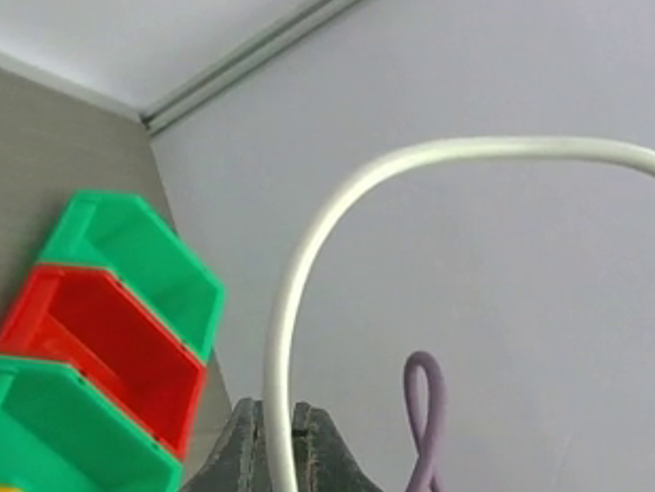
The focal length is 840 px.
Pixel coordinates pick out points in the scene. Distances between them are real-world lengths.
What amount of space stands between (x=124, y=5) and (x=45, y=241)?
27.9 centimetres

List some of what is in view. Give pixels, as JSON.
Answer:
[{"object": "white cable", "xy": [534, 154]}]

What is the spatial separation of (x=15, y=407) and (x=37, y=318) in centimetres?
7.5

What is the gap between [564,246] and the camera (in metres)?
0.85

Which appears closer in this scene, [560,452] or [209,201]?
[560,452]

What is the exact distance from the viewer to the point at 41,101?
896 mm

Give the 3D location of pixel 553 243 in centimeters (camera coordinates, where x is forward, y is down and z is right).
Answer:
(85.8, -0.1, 22.9)

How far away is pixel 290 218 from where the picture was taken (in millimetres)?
1003

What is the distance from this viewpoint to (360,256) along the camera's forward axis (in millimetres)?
954

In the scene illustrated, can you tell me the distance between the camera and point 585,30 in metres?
0.88

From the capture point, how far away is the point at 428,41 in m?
0.96

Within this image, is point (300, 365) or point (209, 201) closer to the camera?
point (300, 365)

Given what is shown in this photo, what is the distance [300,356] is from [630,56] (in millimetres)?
471

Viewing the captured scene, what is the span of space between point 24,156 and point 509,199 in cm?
49.6

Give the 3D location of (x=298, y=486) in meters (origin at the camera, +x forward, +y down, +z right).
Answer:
(0.100, 0.029, -0.004)

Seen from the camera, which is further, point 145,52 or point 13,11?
point 145,52

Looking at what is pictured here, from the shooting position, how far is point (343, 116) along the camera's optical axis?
39.11 inches

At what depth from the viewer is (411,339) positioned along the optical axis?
0.91 meters
